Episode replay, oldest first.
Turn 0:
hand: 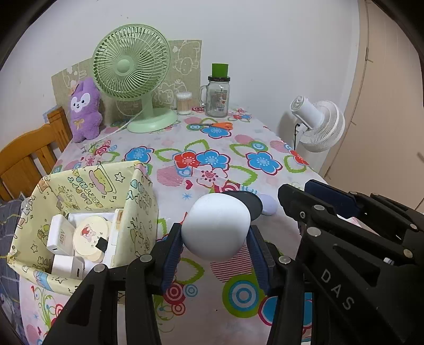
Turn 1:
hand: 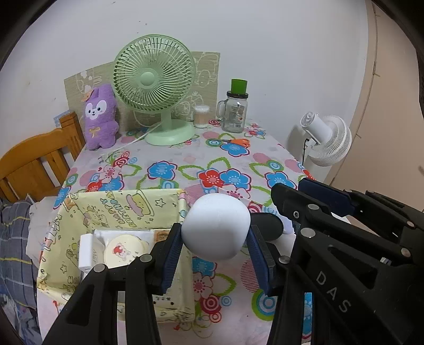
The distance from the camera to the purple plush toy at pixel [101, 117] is 40 cm.
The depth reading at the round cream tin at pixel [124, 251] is 21 cm.
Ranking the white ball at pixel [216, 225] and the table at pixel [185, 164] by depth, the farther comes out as the table.
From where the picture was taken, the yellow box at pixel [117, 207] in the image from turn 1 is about 20 cm away.
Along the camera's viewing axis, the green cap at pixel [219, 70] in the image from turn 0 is 41 cm out.
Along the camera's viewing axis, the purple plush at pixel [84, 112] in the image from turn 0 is 36 cm out.
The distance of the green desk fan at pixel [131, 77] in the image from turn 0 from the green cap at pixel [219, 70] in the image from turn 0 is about 27 cm.
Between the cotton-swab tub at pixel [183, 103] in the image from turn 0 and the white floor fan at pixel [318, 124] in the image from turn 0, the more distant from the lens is the white floor fan.
